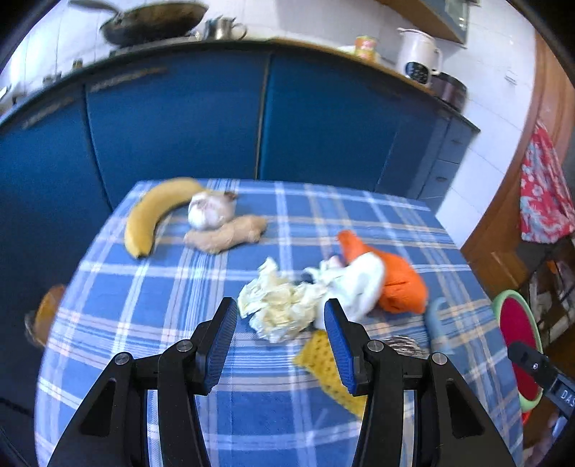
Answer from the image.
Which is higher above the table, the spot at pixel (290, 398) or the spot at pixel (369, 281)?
spot at pixel (369, 281)
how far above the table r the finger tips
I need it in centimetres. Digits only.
5.8
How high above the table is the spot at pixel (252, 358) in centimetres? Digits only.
0.0
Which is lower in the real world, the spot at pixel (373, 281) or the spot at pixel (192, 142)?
spot at pixel (192, 142)
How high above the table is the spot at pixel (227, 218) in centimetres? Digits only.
1.9
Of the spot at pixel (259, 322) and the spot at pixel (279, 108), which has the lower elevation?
spot at pixel (259, 322)
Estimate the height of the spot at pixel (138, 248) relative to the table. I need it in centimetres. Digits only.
2.0
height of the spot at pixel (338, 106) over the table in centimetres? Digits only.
10.4
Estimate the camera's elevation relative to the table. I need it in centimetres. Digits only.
17.4
